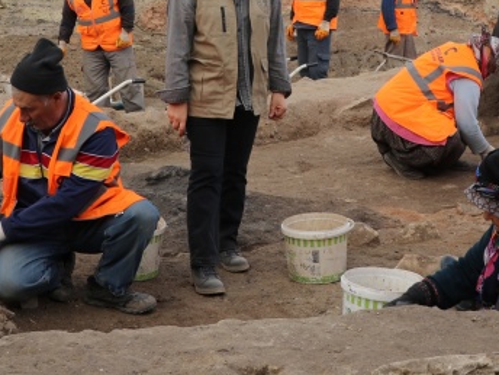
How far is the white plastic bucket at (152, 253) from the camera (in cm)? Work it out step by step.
Edge pixels: (164, 219), (144, 281)
Actual size ≈ 29.8 cm
Size in the image = sqrt((164 - 144)^2 + (281 - 219)^2) = 65 px
Focal length ≈ 980 px
Distance = focal length * actual size / size in the image = 980 * 29.8 / 65 = 449.3 cm
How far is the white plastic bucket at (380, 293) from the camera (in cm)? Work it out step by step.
Edge pixels: (339, 283), (422, 278)
Actual size ≈ 31.8 cm
Size in the image = sqrt((422 - 339)^2 + (283 - 278)^2) = 83 px
Distance = focal length * actual size / size in the image = 980 * 31.8 / 83 = 375.5 cm
